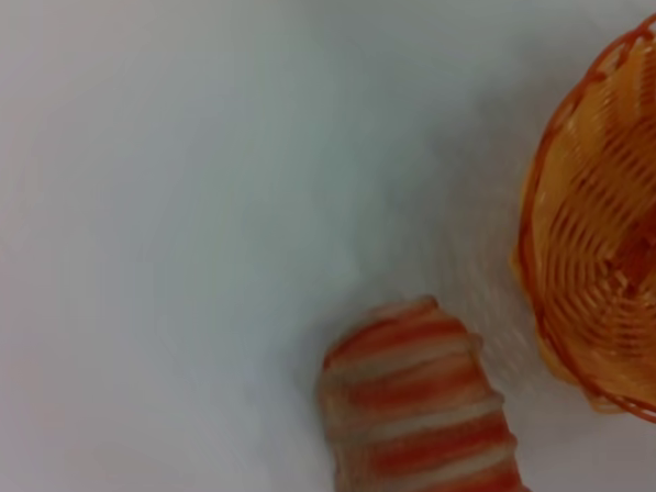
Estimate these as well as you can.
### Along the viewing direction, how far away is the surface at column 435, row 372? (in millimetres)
221 millimetres.

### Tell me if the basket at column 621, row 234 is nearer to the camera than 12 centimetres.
No.

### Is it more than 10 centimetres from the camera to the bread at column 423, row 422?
Yes.

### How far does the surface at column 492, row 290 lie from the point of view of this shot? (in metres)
0.270 metres.

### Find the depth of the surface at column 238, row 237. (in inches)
10.0 inches.

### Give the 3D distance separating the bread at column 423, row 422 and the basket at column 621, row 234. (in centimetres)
12.4 centimetres.

